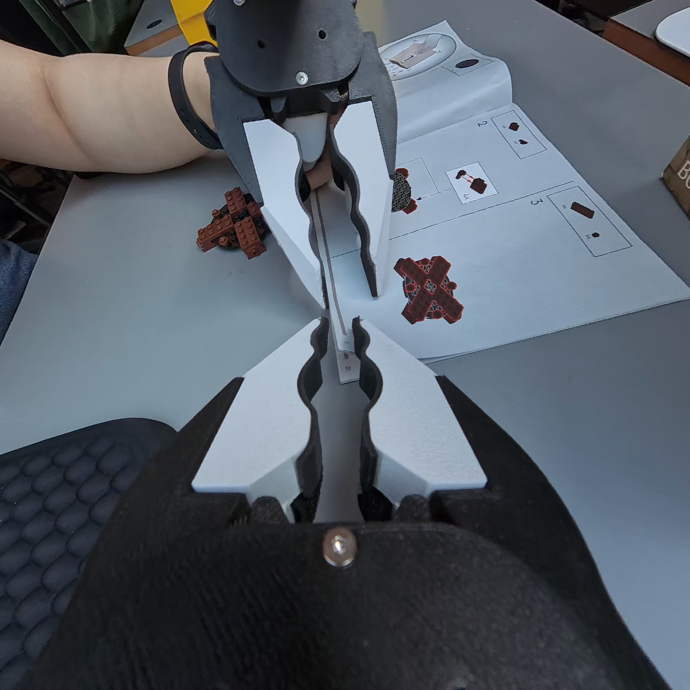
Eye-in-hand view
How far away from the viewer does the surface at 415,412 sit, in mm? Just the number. 82
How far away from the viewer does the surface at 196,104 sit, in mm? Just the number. 238
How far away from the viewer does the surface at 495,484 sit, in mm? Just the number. 64
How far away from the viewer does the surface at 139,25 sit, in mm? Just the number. 621
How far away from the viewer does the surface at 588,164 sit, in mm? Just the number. 188
